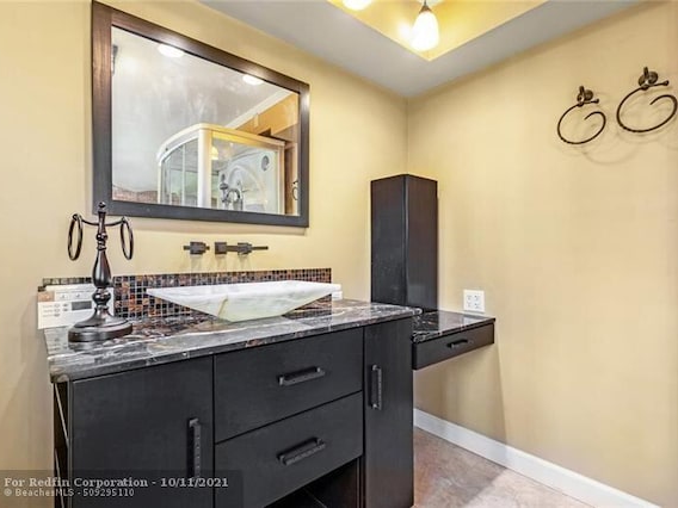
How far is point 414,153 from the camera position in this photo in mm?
2500

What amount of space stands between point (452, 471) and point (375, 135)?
6.53ft

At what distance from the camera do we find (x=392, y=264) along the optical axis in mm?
2183

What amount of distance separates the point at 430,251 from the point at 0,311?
201 cm

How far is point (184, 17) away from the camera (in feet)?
4.95

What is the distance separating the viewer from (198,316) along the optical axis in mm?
1387

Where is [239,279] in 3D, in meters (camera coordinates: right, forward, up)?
(-0.46, 1.66, -0.12)

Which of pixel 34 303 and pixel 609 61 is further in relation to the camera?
pixel 609 61

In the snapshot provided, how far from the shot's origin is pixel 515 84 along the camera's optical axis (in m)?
1.98

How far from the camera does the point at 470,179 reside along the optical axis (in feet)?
7.15

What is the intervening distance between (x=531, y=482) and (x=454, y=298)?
1.01m

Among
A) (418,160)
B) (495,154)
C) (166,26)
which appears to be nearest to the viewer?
(166,26)

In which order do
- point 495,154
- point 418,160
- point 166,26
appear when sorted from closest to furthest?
point 166,26
point 495,154
point 418,160

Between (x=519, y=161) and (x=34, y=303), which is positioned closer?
(x=34, y=303)

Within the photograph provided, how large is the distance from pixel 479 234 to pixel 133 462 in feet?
6.35

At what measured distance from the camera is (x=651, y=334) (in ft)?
5.08

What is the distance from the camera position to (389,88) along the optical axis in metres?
2.36

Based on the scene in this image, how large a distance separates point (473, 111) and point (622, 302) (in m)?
1.28

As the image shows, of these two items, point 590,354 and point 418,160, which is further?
point 418,160

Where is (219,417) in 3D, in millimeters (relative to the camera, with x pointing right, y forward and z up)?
(-324, 969, -443)

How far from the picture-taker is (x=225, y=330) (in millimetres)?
1128

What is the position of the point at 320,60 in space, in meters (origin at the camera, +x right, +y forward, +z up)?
(-0.10, 2.00, 1.07)

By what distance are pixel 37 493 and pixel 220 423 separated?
816 millimetres
